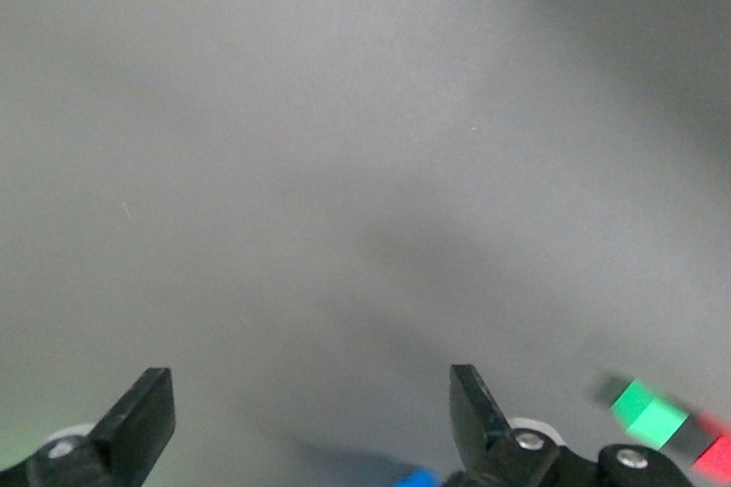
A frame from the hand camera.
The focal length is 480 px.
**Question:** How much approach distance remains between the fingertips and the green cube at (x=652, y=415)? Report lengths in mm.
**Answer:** 255 mm.

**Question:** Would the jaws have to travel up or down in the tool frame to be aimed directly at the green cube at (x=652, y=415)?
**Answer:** Down.

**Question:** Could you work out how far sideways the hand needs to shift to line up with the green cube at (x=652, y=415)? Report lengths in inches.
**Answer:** Right 11.5 in.

